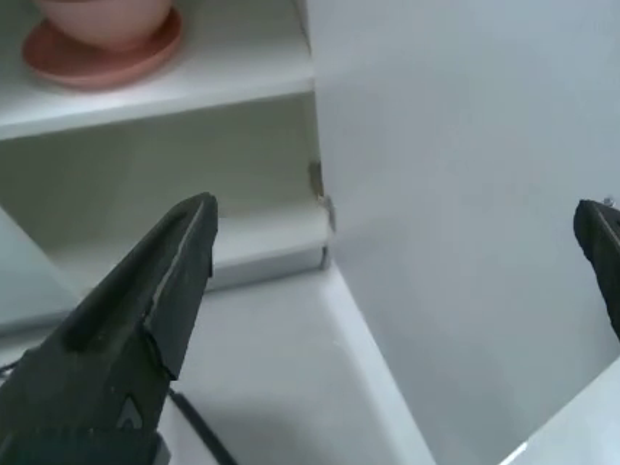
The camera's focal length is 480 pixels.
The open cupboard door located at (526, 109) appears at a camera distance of 210 mm.
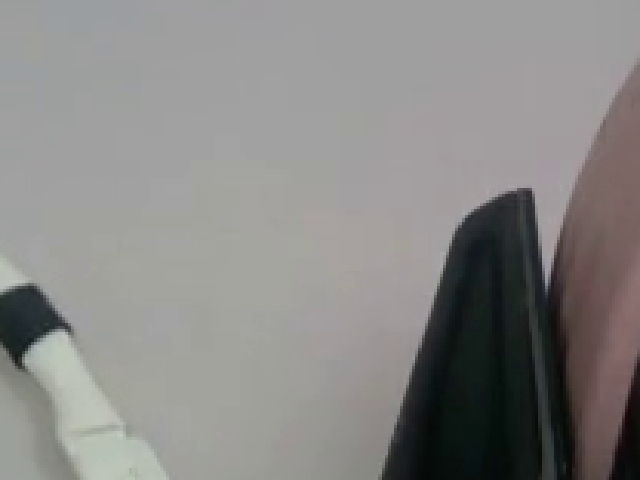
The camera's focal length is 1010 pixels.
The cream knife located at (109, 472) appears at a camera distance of 338 mm.
